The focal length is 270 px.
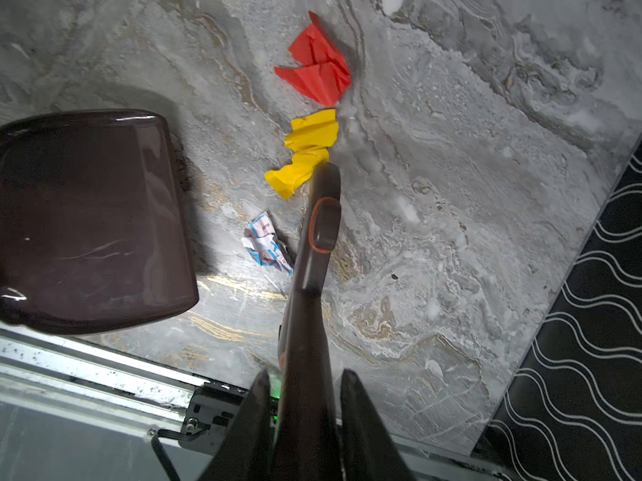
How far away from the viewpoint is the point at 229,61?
23.8 cm

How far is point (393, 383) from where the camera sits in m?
0.327

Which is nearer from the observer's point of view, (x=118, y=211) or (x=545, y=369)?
(x=118, y=211)

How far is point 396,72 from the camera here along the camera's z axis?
25.7 cm

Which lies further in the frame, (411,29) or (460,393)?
(460,393)

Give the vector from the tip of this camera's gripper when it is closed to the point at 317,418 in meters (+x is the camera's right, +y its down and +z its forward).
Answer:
(0.006, -0.004, -0.022)

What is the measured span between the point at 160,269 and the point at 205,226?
0.186 ft

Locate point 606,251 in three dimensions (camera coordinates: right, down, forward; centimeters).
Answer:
(34.4, 1.2, 34.8)

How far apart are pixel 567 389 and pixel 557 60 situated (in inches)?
13.32

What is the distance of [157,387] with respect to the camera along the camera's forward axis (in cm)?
29.5

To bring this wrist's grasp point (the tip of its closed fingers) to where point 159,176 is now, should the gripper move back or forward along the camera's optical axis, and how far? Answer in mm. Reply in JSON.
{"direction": "forward", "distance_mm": 127}

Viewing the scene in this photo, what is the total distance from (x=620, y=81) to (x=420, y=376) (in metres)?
0.352

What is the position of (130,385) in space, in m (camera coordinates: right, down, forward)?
(-0.213, 0.152, 0.291)

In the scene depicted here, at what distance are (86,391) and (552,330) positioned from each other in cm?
57.2

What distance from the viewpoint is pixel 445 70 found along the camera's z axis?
26.2cm

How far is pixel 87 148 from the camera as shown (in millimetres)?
202

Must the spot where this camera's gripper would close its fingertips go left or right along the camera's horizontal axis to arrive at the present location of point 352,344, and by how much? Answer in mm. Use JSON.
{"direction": "right", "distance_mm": 41}

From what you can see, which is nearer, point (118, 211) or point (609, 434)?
point (118, 211)

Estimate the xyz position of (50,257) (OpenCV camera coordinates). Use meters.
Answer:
(-0.218, 0.013, 0.204)

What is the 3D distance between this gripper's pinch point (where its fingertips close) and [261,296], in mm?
201

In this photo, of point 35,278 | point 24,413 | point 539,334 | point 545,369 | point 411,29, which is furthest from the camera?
point 539,334

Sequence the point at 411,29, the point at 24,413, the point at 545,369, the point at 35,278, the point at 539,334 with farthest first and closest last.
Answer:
the point at 539,334 → the point at 545,369 → the point at 24,413 → the point at 411,29 → the point at 35,278

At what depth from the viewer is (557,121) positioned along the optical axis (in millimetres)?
285

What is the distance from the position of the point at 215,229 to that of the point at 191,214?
27 millimetres

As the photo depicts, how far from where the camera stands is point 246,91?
0.804 ft

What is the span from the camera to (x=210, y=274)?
10.86 inches

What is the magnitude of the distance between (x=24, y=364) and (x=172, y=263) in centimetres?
22.0
